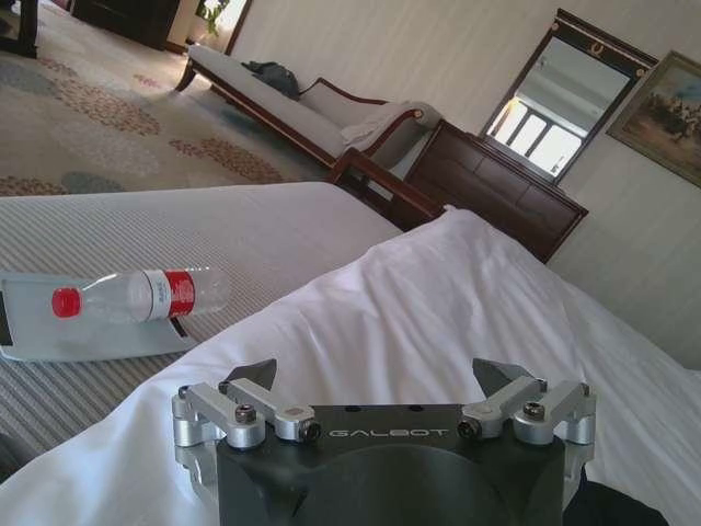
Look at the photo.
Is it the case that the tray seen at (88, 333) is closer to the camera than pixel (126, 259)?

yes

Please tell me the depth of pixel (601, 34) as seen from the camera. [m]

2.886

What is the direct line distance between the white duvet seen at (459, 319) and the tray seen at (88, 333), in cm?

47.4

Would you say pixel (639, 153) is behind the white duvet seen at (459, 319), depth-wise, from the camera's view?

yes

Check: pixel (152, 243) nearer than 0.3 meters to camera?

no

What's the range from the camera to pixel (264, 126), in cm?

377.8

